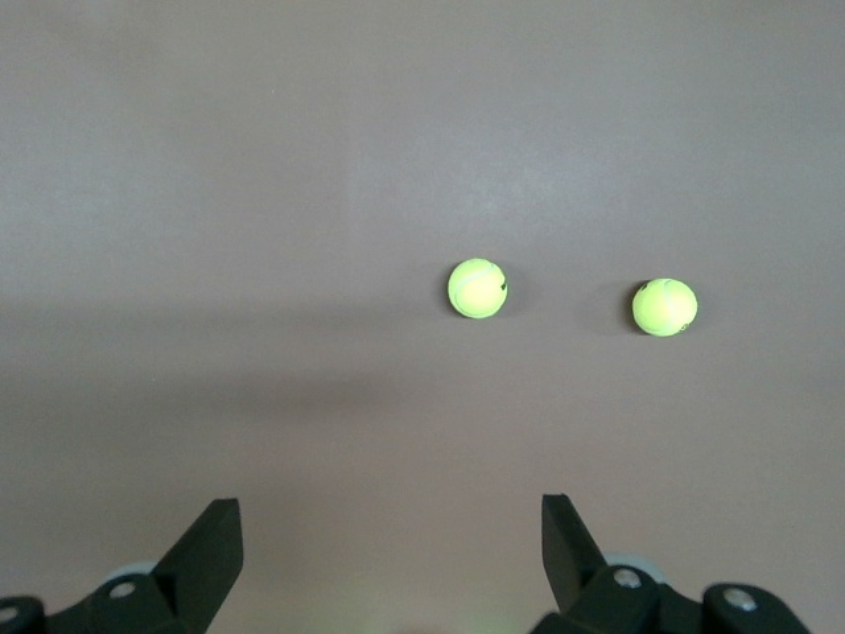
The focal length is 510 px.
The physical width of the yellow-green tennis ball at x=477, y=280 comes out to 6.6 cm.
